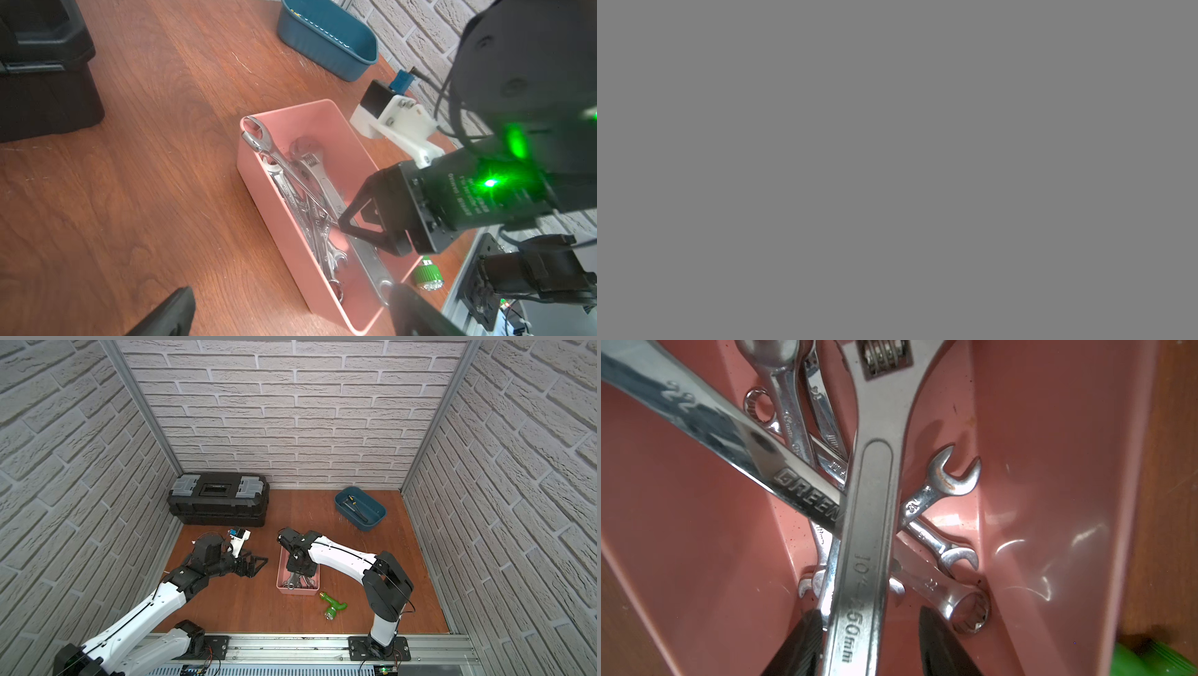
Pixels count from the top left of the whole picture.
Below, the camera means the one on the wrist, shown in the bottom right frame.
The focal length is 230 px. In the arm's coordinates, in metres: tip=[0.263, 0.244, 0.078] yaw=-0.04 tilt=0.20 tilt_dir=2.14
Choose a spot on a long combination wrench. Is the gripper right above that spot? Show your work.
Long combination wrench: pixel (689, 407)
Where the gripper would land: (887, 543)
Gap right in the picture ~ -0.060 m
Gap up in the picture ~ 0.079 m
Picture right, in the arm's axes = (cos(yaw), sin(yaw)) = (cos(-0.04), sin(-0.04)) = (0.999, -0.040)
Picture up, in the arm's axes = (-sin(yaw), cos(yaw)) = (0.040, 0.999)
Move = gap right * picture right + gap up * picture up = -0.060 * (0.999, -0.040) + 0.079 * (0.040, 0.999) = (-0.057, 0.081) m
Goal = tip + move = (0.263, 0.244) + (-0.057, 0.081) = (0.206, 0.325) m
Distance to move = sqrt((-0.057)**2 + 0.081**2) = 0.099 m
Lined up (within 0.02 m)? 0.099 >= 0.02, so no
